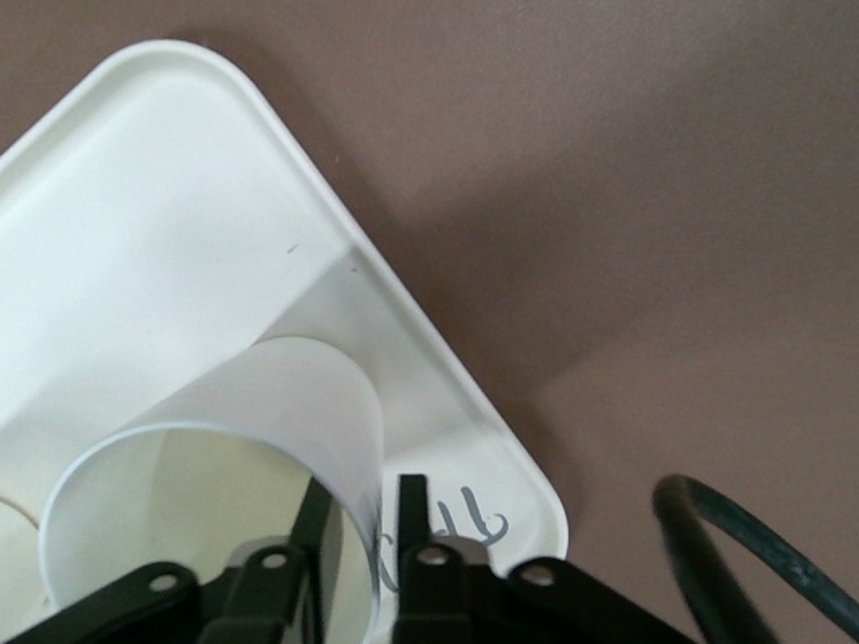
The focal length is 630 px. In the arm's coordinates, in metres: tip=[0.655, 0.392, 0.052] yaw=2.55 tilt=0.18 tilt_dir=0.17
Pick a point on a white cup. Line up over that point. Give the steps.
White cup: at (204, 478)
Going straight down, the gripper lands at: (375, 475)
Offset right in the image ≈ -0.060 m
Offset up in the image ≈ -0.014 m
Image right, in the arm's axes = (cos(yaw), sin(yaw)) = (cos(2.55), sin(2.55)) = (-0.830, 0.558)
Image up, in the arm's axes = (-sin(yaw), cos(yaw)) = (-0.558, -0.830)
Move = offset right × image right + offset up × image up = -0.060 × (-0.830, 0.558) + (-0.014) × (-0.558, -0.830) = (0.058, -0.022) m
Goal = tip + move = (0.655, 0.392) + (0.058, -0.022) = (0.713, 0.370) m
Length of the move = √(0.058² + (-0.022)²) = 0.062 m
Lined up to begin with (within 0.02 m)? 0.062 ≥ 0.02, so no
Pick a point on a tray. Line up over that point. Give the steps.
Tray: at (157, 230)
Going straight down, the gripper lands at: (375, 475)
Offset right in the image ≈ -0.077 m
Offset up in the image ≈ 0.065 m
Image right, in the arm's axes = (cos(yaw), sin(yaw)) = (cos(2.55), sin(2.55)) = (-0.830, 0.558)
Image up, in the arm's axes = (-sin(yaw), cos(yaw)) = (-0.558, -0.830)
Move = offset right × image right + offset up × image up = -0.077 × (-0.830, 0.558) + 0.065 × (-0.558, -0.830) = (0.028, -0.097) m
Goal = tip + move = (0.655, 0.392) + (0.028, -0.097) = (0.683, 0.295) m
Length of the move = √(0.028² + (-0.097)²) = 0.101 m
Lined up to begin with (within 0.02 m)? 0.101 ≥ 0.02, so no
